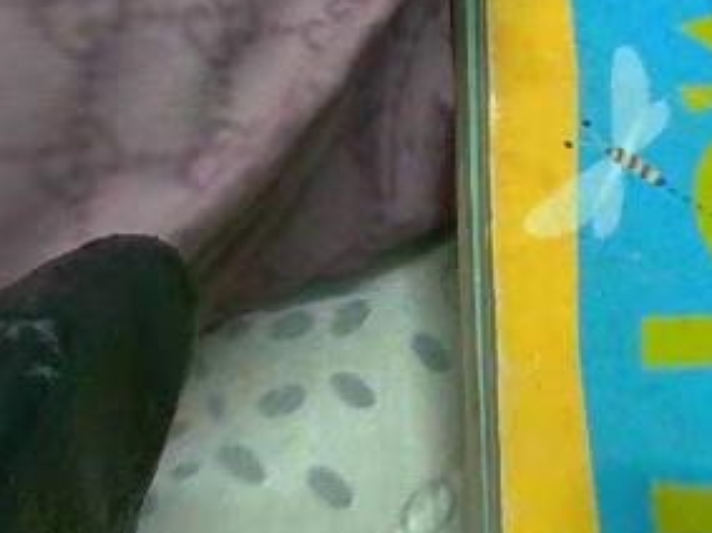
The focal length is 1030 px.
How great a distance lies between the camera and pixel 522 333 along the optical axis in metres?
0.156

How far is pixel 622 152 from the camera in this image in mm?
169

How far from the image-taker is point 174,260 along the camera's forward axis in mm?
106

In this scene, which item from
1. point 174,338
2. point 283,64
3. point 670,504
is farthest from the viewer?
point 670,504

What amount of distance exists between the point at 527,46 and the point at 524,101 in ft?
0.034

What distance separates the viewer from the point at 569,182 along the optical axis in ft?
0.541

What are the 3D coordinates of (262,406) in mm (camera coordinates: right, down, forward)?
(-15, 23, 171)

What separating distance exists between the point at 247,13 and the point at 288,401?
69 mm

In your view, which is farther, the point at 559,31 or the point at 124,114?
the point at 559,31

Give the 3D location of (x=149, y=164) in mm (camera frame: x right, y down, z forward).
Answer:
(-24, -12, 122)

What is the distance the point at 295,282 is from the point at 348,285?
1.4 cm

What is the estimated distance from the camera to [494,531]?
0.148 m

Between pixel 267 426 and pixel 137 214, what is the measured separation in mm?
58

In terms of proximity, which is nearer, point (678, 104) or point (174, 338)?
point (174, 338)

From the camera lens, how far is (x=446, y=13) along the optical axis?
16.8 cm

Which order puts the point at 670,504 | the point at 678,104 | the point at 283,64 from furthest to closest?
the point at 678,104, the point at 670,504, the point at 283,64

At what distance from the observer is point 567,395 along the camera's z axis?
15.5 centimetres

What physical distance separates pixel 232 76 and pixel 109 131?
0.017 m

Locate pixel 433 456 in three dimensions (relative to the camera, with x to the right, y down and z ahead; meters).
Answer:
(0.013, 0.031, 0.170)

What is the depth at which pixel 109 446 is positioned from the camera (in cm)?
8.2

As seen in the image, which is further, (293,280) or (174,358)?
(293,280)

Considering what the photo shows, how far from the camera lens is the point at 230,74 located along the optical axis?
0.417ft

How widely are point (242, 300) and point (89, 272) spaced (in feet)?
0.231
